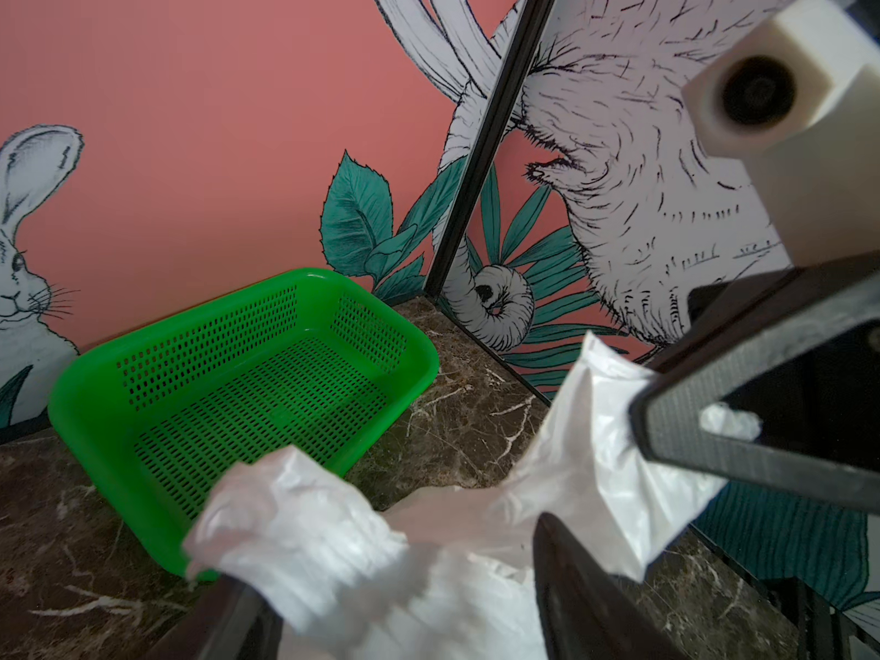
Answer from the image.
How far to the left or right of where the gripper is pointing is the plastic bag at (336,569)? 1.6cm to the left
